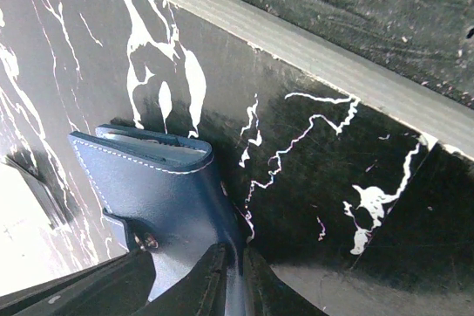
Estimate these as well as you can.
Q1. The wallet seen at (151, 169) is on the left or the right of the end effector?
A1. left

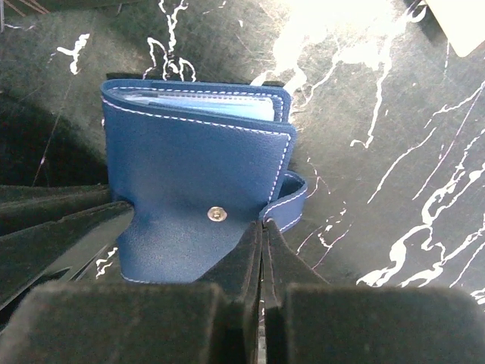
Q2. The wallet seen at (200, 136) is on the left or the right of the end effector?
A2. left

